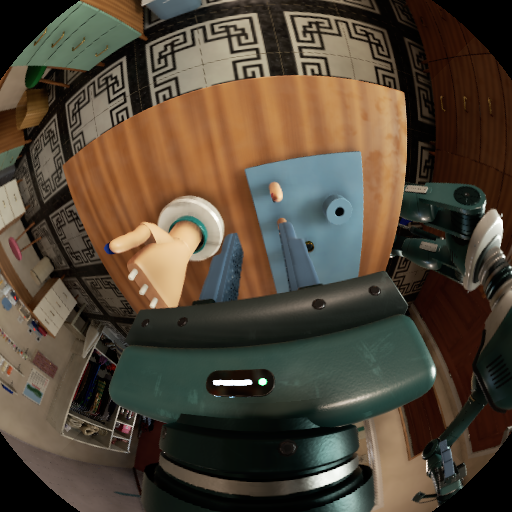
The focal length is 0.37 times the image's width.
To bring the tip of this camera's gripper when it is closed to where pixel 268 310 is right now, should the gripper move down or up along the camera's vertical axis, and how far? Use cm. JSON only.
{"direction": "down", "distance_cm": 3.3}

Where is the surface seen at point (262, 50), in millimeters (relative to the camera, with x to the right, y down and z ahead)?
(36, -1127, 576)

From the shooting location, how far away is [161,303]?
0.687ft

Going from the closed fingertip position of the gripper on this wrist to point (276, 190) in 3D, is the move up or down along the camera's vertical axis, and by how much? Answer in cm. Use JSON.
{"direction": "up", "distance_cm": 7.2}

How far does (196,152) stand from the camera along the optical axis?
266 millimetres

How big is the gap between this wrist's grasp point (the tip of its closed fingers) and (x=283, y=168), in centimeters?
17.7

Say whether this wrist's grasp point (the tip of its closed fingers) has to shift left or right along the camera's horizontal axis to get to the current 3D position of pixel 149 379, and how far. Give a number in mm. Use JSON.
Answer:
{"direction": "left", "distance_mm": 38}

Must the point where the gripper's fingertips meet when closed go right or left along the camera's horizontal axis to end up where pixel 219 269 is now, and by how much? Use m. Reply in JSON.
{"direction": "left", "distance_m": 0.025}

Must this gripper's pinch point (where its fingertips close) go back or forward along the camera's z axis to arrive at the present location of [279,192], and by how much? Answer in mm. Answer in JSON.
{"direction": "forward", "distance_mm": 77}

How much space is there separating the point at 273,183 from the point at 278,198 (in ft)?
0.215

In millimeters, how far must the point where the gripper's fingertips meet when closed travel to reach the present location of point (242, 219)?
193

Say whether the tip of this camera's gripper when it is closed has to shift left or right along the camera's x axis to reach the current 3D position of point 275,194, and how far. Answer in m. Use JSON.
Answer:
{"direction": "right", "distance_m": 0.021}

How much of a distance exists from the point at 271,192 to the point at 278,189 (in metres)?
0.010

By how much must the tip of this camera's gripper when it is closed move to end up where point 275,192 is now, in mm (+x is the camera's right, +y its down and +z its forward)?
(21, -67, 77)

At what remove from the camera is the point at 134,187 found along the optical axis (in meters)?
0.295

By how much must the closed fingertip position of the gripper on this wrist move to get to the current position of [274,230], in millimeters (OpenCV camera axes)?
(30, -32, 184)

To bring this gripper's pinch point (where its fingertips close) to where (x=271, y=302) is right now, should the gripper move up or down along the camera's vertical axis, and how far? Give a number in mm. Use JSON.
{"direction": "down", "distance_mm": 31}

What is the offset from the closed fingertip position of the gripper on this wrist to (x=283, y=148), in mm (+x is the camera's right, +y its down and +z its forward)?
(40, -157, 110)

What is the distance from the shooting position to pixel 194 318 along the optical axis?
0.215 feet
